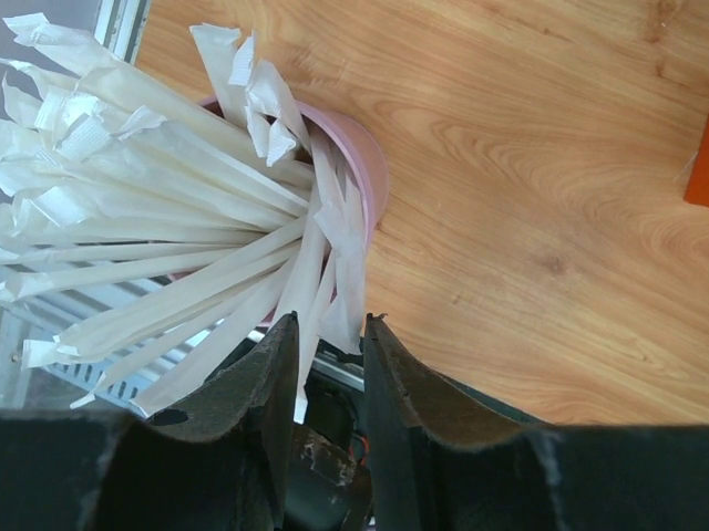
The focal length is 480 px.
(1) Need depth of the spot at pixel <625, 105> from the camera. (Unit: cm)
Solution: Maybe 32.3 cm.
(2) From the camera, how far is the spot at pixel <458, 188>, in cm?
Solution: It's about 34.8 cm away.
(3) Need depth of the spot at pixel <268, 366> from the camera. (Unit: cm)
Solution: Close to 10.0 cm.
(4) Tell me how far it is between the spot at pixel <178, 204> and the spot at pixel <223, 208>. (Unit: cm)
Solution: I'd say 2.6 cm.
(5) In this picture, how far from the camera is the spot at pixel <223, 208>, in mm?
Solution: The spot at pixel <223, 208> sits about 205 mm away.
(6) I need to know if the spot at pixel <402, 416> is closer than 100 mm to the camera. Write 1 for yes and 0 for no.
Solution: 1
